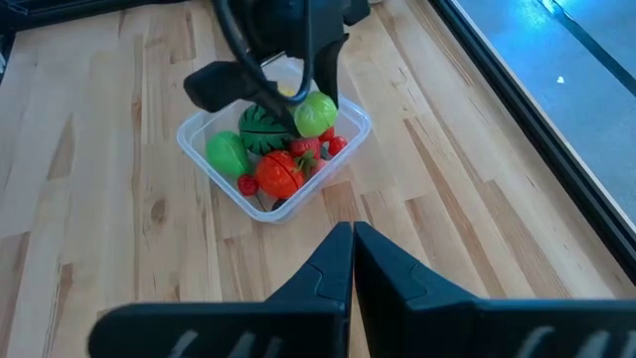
distance camera the point at (296, 143)
Tell me briefly.
=> Maybe 36.2 cm.
distance camera the point at (596, 137)
Tell me briefly.
=> Maybe 133.4 cm.
distance camera the point at (27, 335)
Tell me briefly.
=> Maybe 33.3 cm.
distance camera the point at (425, 101)
Tell me briefly.
=> Maybe 44.9 cm.
distance camera the point at (551, 129)
Tell me briefly.
=> Maybe 40.1 cm.
